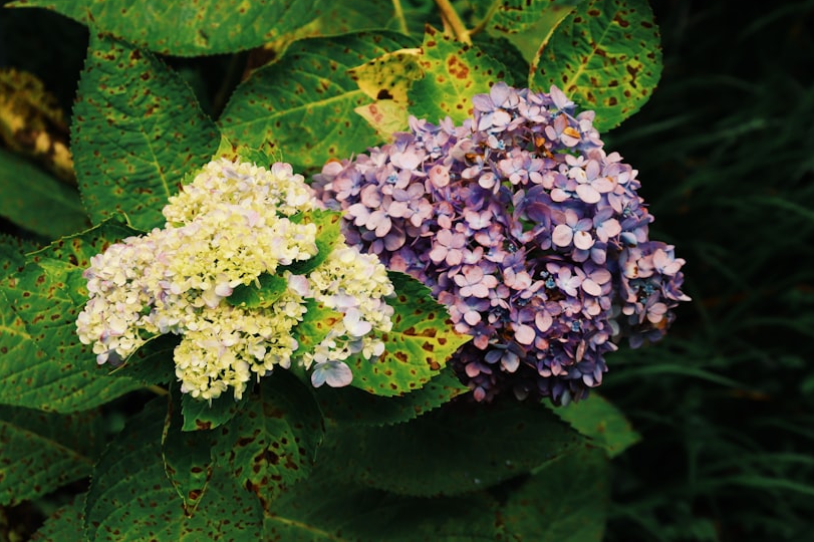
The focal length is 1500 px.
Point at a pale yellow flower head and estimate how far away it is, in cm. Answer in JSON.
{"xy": [226, 261], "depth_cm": 56.6}
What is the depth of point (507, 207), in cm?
62.9
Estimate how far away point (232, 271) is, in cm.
56.6
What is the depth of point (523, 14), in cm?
71.7
